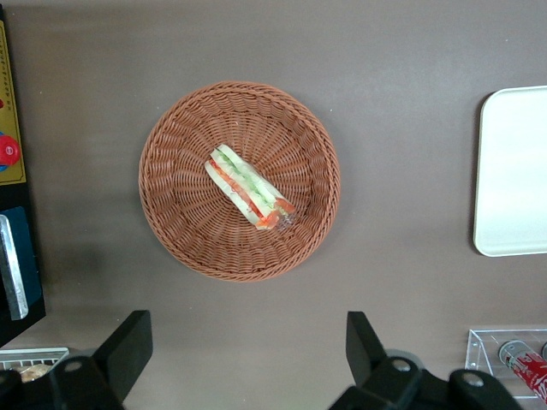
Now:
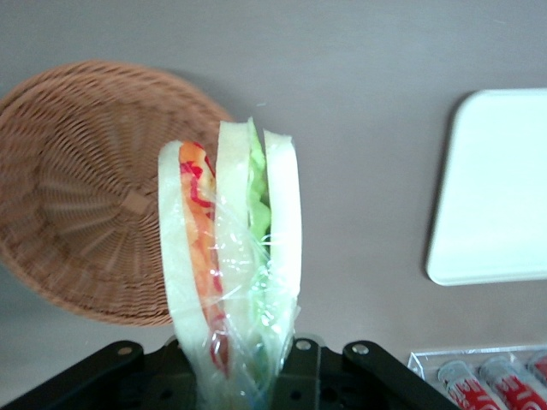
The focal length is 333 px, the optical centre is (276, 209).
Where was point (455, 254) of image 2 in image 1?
[498, 229]
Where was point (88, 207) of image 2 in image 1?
[206, 189]
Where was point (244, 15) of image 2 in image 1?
[319, 51]
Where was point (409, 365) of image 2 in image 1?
[469, 343]
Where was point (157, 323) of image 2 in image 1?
[253, 278]
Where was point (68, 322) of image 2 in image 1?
[180, 287]
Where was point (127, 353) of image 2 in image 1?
on the gripper
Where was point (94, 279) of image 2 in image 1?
[206, 246]
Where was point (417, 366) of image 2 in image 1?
[476, 344]
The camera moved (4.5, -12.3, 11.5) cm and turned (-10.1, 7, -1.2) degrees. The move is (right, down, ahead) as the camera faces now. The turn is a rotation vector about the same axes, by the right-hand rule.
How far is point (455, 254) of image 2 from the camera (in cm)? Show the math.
In image 1: (498, 229)
Lens distortion: small
With the camera's turn undone = (498, 229) rotated by (10.1, -7, 1.2) degrees = (444, 175)
Shift in y = 175 - 254 = -79 px
Pixels from centre = 175 - 209 = -34 px
Depth = (focal length × move down - pixels from centre × move ahead) / shift = (333 × (-12.3) - (-34) × 11.5) / (-79) = (-4095.9 - (-391)) / (-79) = -3704.9 / (-79) = 46.9 cm
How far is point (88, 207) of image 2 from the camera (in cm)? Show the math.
In image 1: (206, 189)
Lens distortion: small
With the camera's turn undone = (206, 189) rotated by (10.1, -7, 1.2) degrees = (161, 125)
Shift in y = 125 - 207 = -82 px
Pixels from centre = 125 - 209 = -84 px
Depth = (focal length × move down - pixels from centre × move ahead) / shift = (333 × (-12.3) - (-84) × 11.5) / (-82) = (-4095.9 - (-966)) / (-82) = -3129.9 / (-82) = 38.2 cm
